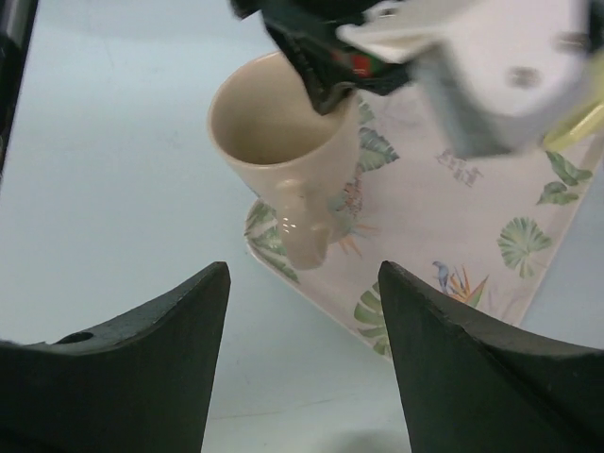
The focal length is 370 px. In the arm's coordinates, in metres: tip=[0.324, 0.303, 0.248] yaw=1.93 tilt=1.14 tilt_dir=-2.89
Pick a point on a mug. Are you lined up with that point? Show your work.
Mug: at (255, 113)
Where the gripper would land if lowered straight down: (255, 299)
Offset right in the image ≈ -0.015 m
Offset up in the image ≈ 0.120 m
Image right, in the arm's axes = (cos(yaw), sin(yaw)) = (cos(1.93), sin(1.93)) = (-0.352, 0.936)
Image up, in the arm's axes = (-sin(yaw), cos(yaw)) = (-0.936, -0.352)
Move = offset right × image right + offset up × image up = -0.015 × (-0.352, 0.936) + 0.120 × (-0.936, -0.352) = (-0.107, -0.056) m
New position = tip + move = (0.324, 0.303) + (-0.107, -0.056) = (0.217, 0.247) m
Length of the move = √((-0.107)² + (-0.056)²) = 0.121 m
Lined up (within 0.02 m)? 0.121 ≥ 0.02, so no
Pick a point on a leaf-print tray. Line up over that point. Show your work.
Leaf-print tray: at (477, 226)
Where the gripper would land if lowered straight down: (255, 299)
Offset right in the image ≈ 0.252 m
Offset up in the image ≈ 0.082 m
Image right, in the arm's axes = (cos(yaw), sin(yaw)) = (cos(1.93), sin(1.93)) = (-0.352, 0.936)
Image up, in the arm's axes = (-sin(yaw), cos(yaw)) = (-0.936, -0.352)
Move = offset right × image right + offset up × image up = 0.252 × (-0.352, 0.936) + 0.082 × (-0.936, -0.352) = (-0.165, 0.207) m
New position = tip + move = (0.324, 0.303) + (-0.165, 0.207) = (0.159, 0.510) m
Length of the move = √((-0.165)² + 0.207²) = 0.265 m
Already lined up (within 0.02 m)? 0.265 ≥ 0.02, so no
